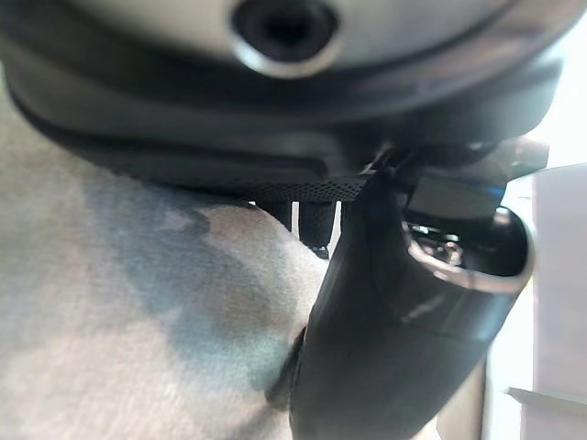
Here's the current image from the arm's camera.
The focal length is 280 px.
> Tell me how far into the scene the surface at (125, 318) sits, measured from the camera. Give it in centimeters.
roughly 6.9 cm
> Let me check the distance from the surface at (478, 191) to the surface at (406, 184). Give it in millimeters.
roughly 16 mm
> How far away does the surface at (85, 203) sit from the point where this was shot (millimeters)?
roughly 78 mm
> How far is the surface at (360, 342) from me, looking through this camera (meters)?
roughly 0.076 m
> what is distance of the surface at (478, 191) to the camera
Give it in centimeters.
roughly 6.4 cm
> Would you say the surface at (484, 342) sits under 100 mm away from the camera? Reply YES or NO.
YES
